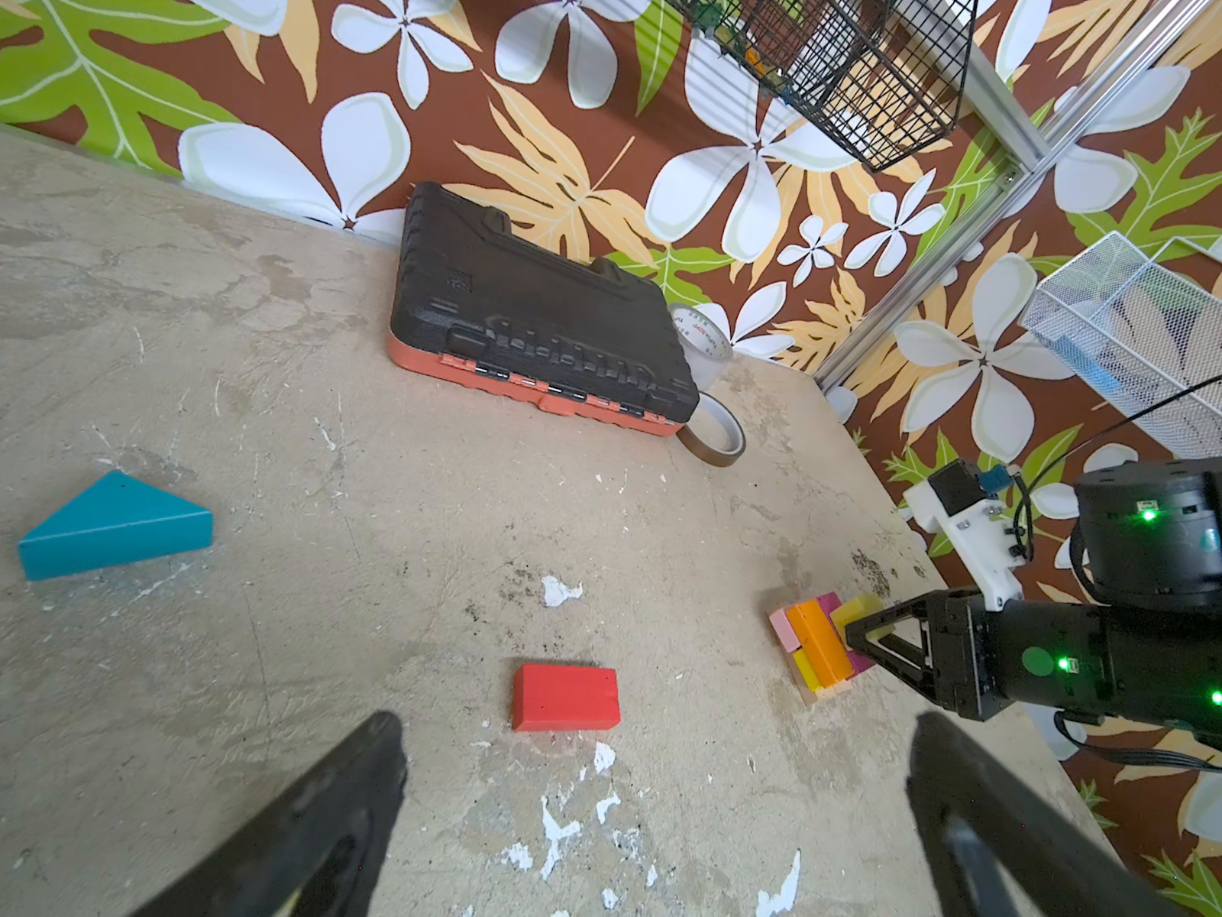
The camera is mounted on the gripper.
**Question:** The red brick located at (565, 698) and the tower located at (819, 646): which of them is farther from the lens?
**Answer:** The tower

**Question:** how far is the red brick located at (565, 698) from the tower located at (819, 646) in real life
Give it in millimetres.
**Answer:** Approximately 201 mm

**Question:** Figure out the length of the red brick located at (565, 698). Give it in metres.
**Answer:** Approximately 0.062 m

